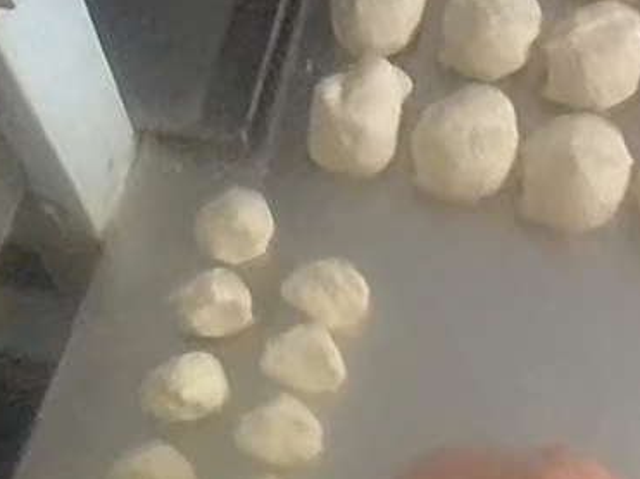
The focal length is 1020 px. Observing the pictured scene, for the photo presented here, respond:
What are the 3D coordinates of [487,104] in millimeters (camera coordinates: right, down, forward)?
(77, -63, 481)

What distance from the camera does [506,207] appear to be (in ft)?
1.659

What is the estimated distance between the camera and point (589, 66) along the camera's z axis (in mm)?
495

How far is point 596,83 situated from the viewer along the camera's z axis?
0.497m

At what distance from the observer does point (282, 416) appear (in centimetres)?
44.0

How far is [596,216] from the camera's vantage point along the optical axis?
1.566ft

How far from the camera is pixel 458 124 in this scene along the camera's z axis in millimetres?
476

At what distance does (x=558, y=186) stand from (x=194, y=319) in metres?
0.177

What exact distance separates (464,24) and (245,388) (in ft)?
0.682

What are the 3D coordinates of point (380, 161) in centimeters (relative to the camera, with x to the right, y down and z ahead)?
(2.8, -3.7, 48.8)

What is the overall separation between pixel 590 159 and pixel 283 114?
0.159 meters

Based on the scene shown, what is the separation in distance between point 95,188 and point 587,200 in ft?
0.734

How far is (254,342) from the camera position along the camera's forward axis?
0.473m

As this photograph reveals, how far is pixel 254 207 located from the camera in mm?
483

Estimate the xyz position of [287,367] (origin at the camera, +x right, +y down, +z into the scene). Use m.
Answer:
(-0.015, 0.056, 0.451)

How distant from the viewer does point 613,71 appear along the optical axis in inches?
19.57

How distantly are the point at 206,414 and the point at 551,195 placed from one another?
0.187 m

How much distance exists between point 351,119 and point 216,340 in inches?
4.71
